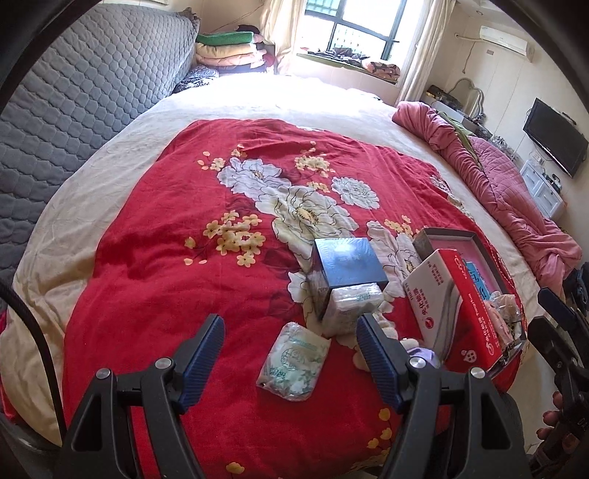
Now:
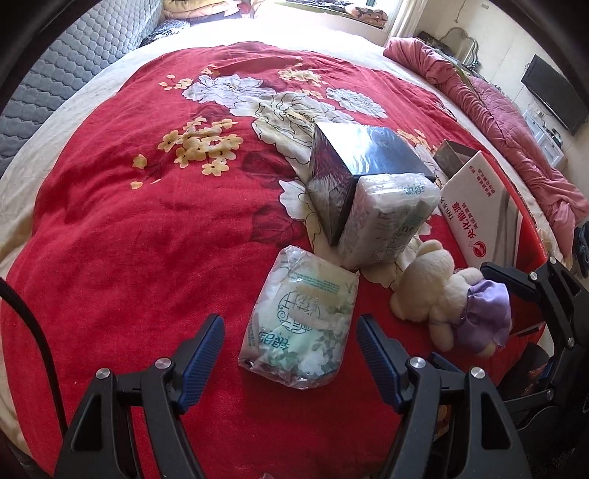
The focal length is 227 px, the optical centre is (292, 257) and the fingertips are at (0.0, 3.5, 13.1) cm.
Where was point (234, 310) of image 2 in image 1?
[256, 354]
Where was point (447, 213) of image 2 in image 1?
[410, 295]
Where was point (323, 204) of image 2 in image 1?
[315, 292]
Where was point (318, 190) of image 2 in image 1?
[313, 281]
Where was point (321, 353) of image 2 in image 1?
[302, 382]
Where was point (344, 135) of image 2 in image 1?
[330, 250]
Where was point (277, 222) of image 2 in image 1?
[285, 304]
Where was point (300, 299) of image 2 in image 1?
[294, 352]
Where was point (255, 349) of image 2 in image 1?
[267, 377]
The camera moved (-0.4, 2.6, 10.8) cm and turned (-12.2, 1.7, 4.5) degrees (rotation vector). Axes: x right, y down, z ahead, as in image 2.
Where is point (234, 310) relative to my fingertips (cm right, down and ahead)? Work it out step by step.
In image 1: (256, 354)
Lens distortion: too large to triangulate
Depth ≈ 13.7 cm
Right of the camera = (x − centre x) × depth ÷ focal length = (234 − 292) × 13.7 ÷ 227 = -3.5 cm
Down from the camera = (y − centre y) × depth ÷ focal length = (310 − 257) × 13.7 ÷ 227 = 3.2 cm
From the fingertips = (right, down, depth) − fingertips = (-3.5, 3.2, 13.7) − (0.0, 3.5, 13.1) = (-3.5, -0.3, 0.6) cm
Between the fingers? maybe
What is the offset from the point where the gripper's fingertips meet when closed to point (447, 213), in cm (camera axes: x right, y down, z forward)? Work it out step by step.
In image 1: (410, 295)
Lens distortion: too large to triangulate
Depth ≈ 20.2 cm
Right of the camera ≈ 17.0 cm
Down from the camera ≈ -4.9 cm
From the fingertips = (right, down, depth) − fingertips = (17.0, -4.9, 20.2) − (0.0, 3.5, 13.1) = (17.0, -8.4, 7.1) cm
Between the fingers? no
